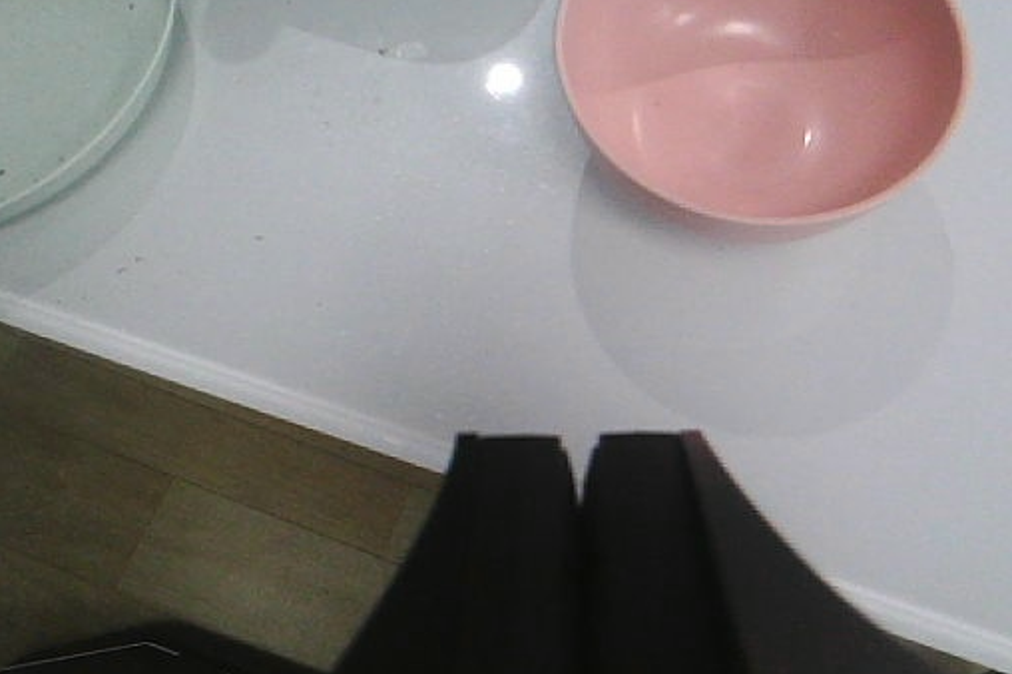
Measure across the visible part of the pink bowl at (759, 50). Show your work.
Physical size ≈ 13.3 cm
Edge pixels: (561, 14), (961, 94)
Size in the image = √((961 - 561)² + (94 - 14)²) = 408 px
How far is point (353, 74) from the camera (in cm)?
38.9
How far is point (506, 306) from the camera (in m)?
0.350
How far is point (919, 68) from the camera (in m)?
0.339
